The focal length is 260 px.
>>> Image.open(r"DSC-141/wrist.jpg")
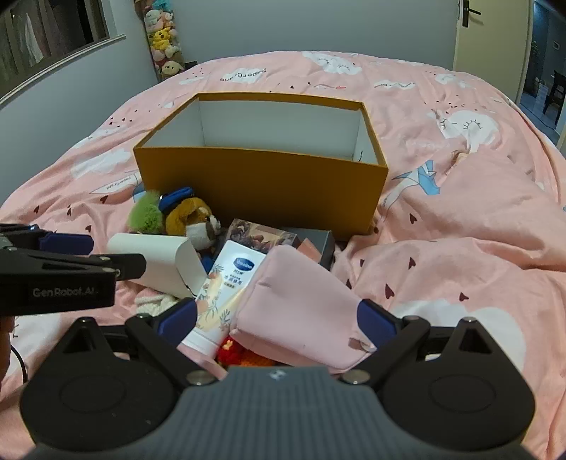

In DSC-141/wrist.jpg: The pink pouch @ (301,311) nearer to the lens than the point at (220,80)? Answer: yep
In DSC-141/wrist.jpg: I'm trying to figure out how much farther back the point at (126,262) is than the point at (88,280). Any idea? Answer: roughly 6.0 cm
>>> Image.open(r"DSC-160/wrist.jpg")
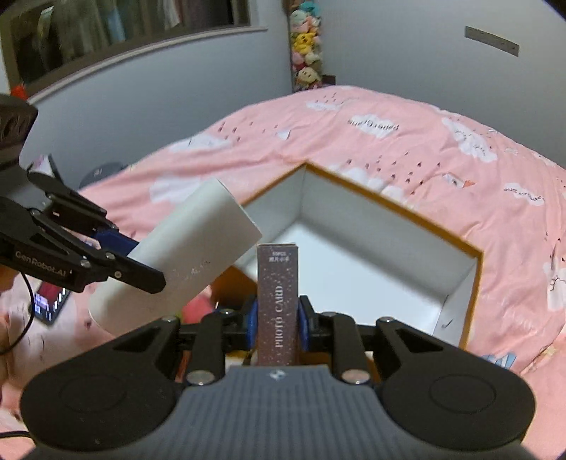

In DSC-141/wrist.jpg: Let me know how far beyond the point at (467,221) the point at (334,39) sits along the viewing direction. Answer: roughly 140.1 cm
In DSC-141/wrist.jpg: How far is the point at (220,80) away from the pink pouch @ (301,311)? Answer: roughly 88.3 cm
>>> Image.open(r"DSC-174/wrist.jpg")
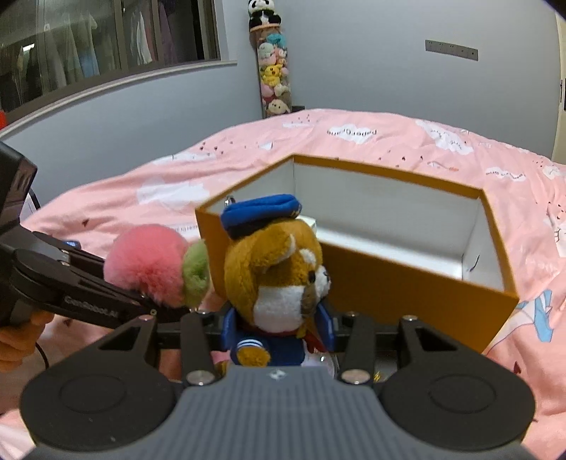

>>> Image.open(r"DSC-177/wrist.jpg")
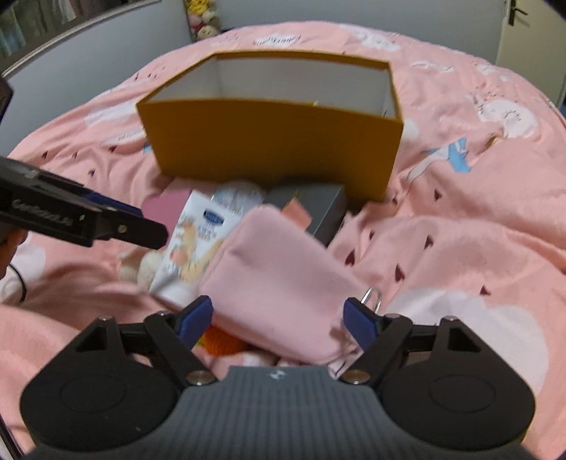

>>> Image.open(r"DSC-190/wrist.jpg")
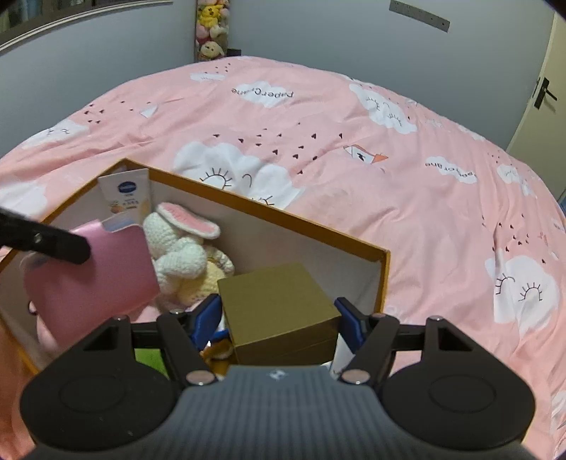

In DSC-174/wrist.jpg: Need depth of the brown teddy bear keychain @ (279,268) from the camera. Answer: roughly 11.3 cm
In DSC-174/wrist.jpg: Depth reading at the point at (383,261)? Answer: roughly 17.2 cm
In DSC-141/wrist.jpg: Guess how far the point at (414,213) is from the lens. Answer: roughly 31.0 cm
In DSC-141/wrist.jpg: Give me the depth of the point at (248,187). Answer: roughly 29.8 cm
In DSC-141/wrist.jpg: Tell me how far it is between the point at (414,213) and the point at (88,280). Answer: roughly 34.1 cm
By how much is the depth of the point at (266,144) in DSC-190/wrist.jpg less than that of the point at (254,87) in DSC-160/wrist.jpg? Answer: 136.5 cm
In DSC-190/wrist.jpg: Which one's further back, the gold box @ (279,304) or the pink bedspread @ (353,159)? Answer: the pink bedspread
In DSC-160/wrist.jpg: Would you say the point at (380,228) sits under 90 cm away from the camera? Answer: yep
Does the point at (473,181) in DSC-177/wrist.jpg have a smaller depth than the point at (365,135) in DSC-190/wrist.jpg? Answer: yep
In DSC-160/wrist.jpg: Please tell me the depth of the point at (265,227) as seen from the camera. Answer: roughly 40.6 cm
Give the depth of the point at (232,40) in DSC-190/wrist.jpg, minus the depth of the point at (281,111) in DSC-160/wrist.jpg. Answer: 81.8 cm
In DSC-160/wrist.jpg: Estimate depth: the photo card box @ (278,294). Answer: roughly 13.6 cm
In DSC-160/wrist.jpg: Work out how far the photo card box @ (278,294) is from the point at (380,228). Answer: roughly 28.7 cm
